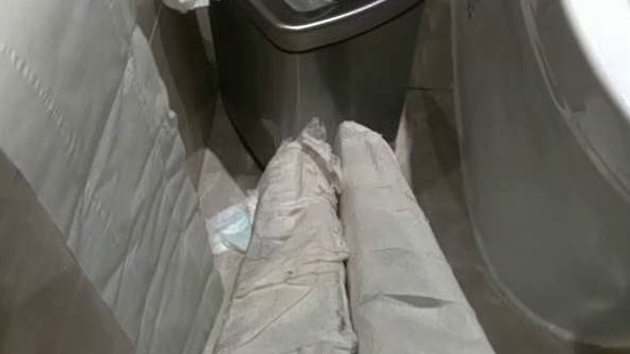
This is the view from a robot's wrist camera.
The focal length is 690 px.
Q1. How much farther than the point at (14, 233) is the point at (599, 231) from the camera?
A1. Approximately 0.163 m.

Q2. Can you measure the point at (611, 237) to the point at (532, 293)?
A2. Approximately 0.233 m.

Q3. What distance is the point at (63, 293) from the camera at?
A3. Approximately 0.481 m.

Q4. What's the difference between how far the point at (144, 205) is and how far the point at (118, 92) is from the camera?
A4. Approximately 0.040 m.

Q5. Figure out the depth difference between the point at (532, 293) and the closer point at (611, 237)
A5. Approximately 0.218 m.

